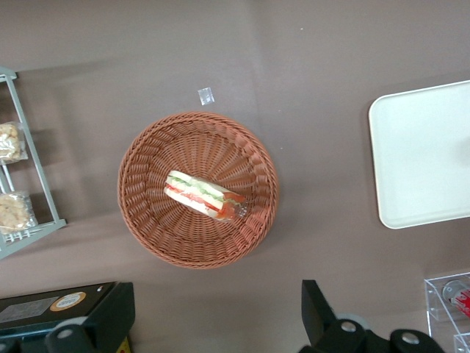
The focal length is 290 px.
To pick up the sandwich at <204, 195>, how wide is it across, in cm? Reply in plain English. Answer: In reality, the sandwich at <204, 195> is 5.3 cm wide.
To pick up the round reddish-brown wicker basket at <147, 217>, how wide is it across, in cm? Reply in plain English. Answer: In reality, the round reddish-brown wicker basket at <147, 217> is 29.5 cm wide.
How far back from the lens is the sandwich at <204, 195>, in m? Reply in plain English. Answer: The camera is separated from the sandwich at <204, 195> by 0.477 m.
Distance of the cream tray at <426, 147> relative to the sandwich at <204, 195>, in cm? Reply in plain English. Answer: In the real scene, the sandwich at <204, 195> and the cream tray at <426, 147> are separated by 43.7 cm, point to point.
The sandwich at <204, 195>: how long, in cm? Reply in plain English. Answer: The estimate for the length of the sandwich at <204, 195> is 16.5 cm.
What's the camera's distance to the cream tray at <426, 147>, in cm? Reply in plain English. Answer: Seen from the camera, the cream tray at <426, 147> lies at a depth of 55.0 cm.
